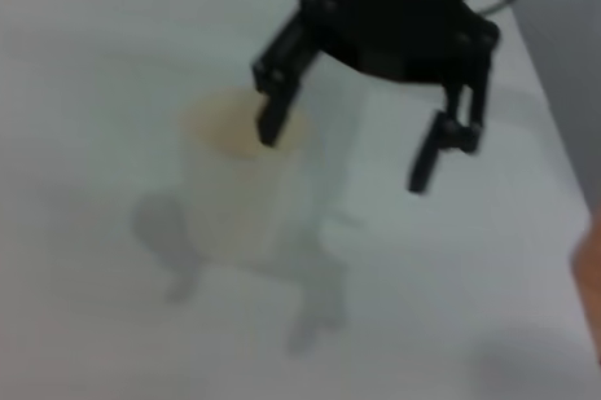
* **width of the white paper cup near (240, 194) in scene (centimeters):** 6.1
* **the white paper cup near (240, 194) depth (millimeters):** 399
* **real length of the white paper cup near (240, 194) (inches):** 3.8
